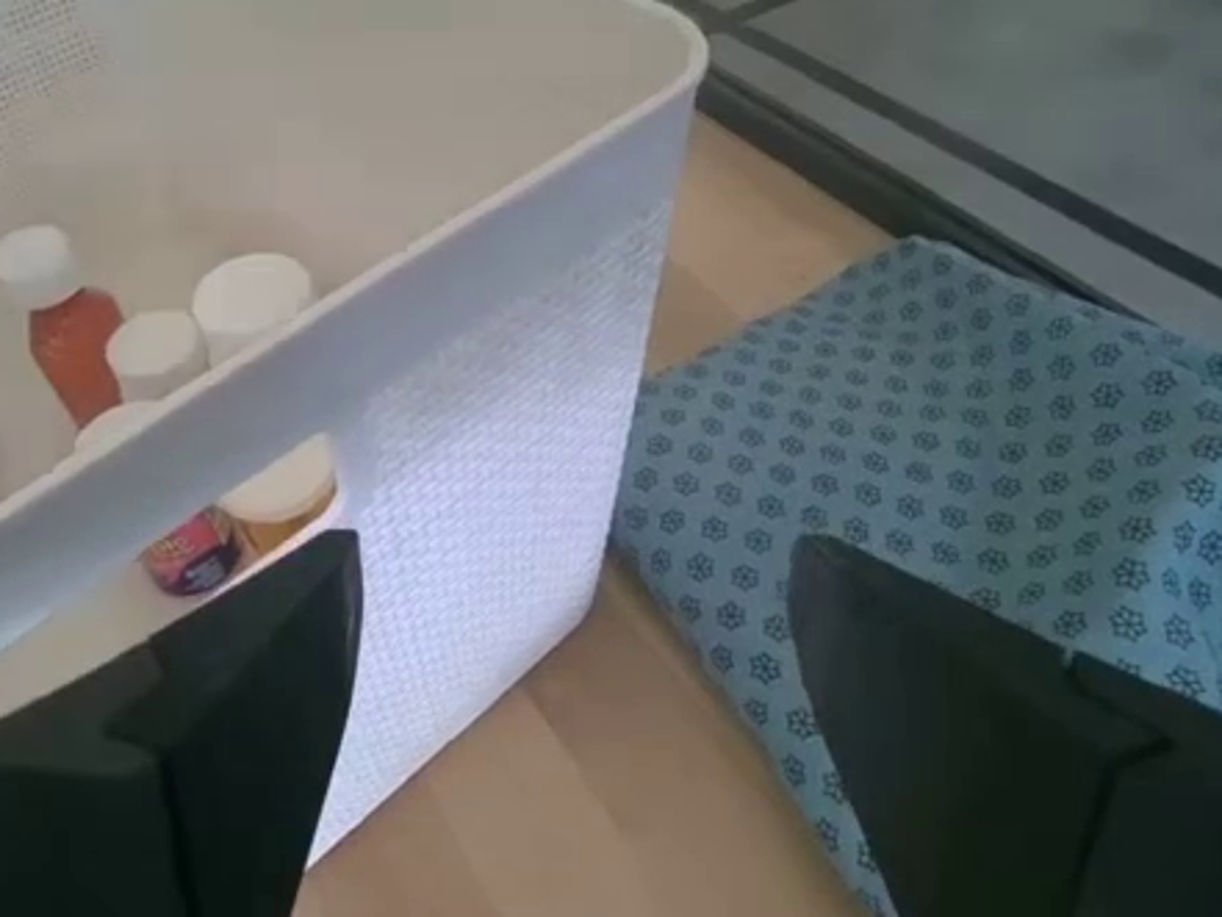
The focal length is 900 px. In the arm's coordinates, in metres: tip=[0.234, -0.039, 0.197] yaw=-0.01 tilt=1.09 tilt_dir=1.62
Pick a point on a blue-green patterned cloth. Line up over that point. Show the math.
Blue-green patterned cloth: at (1126, 486)
Where the gripper would land: below the picture
Error right in the picture ≈ 0.172 m
Error up in the picture ≈ 0.120 m
Picture right, in the arm's axes = (cos(yaw), sin(yaw)) = (cos(-0.01), sin(-0.01)) = (1.000, -0.010)
Picture up, in the arm's axes = (-sin(yaw), cos(yaw)) = (0.010, 1.000)
Move = error right × picture right + error up × picture up = 0.172 × (1.000, -0.010) + 0.120 × (0.010, 1.000) = (0.173, 0.118) m
Goal = tip + move = (0.234, -0.039) + (0.173, 0.118) = (0.407, 0.079) m
Distance to move = √(0.173² + 0.118²) = 0.209 m
Lined up before the move (within 0.02 m)? 0.209 ≥ 0.02, so no
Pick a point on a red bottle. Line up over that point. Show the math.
Red bottle: at (73, 314)
Where the gripper would land: below the picture
Error right in the picture ≈ -0.190 m
Error up in the picture ≈ 0.210 m
Picture right, in the arm's axes = (cos(yaw), sin(yaw)) = (cos(-0.01), sin(-0.01)) = (1.000, -0.010)
Picture up, in the arm's axes = (-sin(yaw), cos(yaw)) = (0.010, 1.000)
Move = error right × picture right + error up × picture up = -0.190 × (1.000, -0.010) + 0.210 × (0.010, 1.000) = (-0.188, 0.212) m
Goal = tip + move = (0.234, -0.039) + (-0.188, 0.212) = (0.046, 0.173) m
Distance to move = √((-0.188)² + 0.212²) = 0.283 m
Lined up before the move (within 0.02 m)? 0.283 ≥ 0.02, so no
